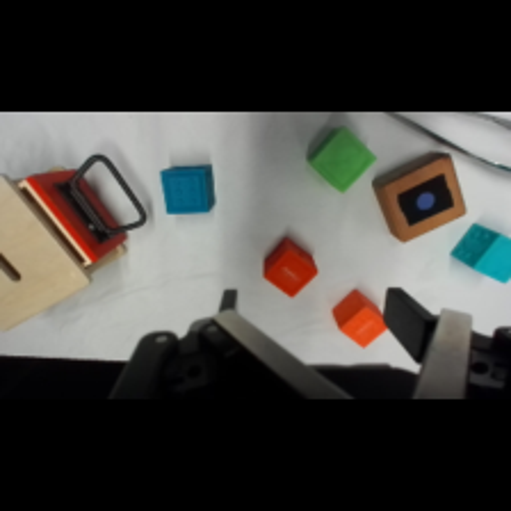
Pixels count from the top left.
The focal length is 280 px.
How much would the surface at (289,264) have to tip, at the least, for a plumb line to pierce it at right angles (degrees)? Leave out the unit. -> 1
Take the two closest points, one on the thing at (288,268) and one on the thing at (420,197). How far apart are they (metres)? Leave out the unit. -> 0.110
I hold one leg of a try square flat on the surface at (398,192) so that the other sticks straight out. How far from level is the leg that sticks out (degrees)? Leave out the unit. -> 85
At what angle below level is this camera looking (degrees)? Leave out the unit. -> 69
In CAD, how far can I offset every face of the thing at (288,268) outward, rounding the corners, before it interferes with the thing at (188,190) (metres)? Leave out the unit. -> 0.105
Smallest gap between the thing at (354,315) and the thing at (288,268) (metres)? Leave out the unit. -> 0.082
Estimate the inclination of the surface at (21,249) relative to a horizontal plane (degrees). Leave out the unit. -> 3
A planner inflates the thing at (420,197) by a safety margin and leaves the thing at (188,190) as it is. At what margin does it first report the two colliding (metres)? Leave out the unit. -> 0.213
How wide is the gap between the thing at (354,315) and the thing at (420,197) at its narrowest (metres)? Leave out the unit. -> 0.099
